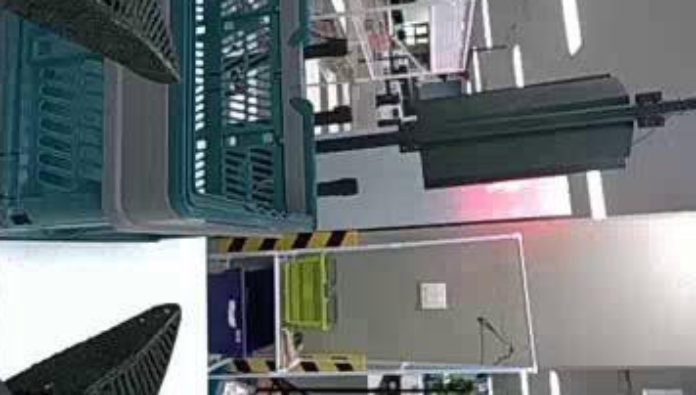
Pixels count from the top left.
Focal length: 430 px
1. Depth to the spot at (x=573, y=45), please. [metres]
3.99 metres
2. Of the spot at (x=79, y=131) and the spot at (x=419, y=292), which is a longer way from the camera?
the spot at (x=419, y=292)
3. Compute the depth of the crate at (x=139, y=169) in camera coordinates. [metres]
0.27 metres
